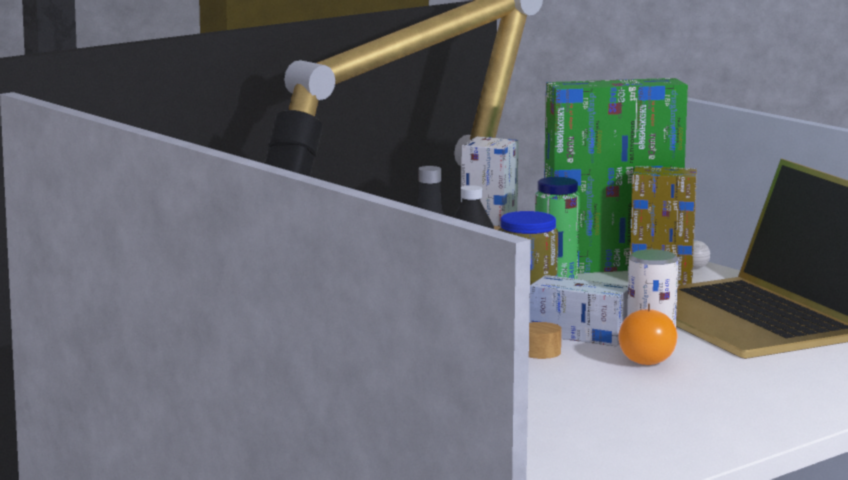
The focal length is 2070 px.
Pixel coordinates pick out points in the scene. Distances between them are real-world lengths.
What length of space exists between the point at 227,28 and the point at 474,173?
1658 millimetres

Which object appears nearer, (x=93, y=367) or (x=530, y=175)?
(x=93, y=367)

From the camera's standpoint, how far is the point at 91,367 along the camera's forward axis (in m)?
2.72

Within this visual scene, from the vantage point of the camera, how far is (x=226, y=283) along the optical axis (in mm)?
2444

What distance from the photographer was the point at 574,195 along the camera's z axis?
305.7 cm

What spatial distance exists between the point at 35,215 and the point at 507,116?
3641 mm

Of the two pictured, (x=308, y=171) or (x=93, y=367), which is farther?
(x=308, y=171)

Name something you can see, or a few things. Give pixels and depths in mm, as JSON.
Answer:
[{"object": "box", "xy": [609, 153], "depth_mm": 3110}]

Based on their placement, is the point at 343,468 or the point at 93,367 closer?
the point at 343,468

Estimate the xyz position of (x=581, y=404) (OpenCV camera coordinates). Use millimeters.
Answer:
(195, 204, 2570)

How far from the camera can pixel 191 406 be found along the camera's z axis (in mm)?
2548

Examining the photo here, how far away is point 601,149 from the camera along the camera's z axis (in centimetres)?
310.6

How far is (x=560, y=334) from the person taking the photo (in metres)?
2.75

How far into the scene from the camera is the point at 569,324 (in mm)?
2819

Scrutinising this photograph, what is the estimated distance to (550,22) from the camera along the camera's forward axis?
6230 mm

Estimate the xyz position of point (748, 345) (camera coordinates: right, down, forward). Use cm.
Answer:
(43.3, 14.1, 276.6)

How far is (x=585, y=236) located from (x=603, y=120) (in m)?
0.18

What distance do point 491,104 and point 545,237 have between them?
38.2 cm
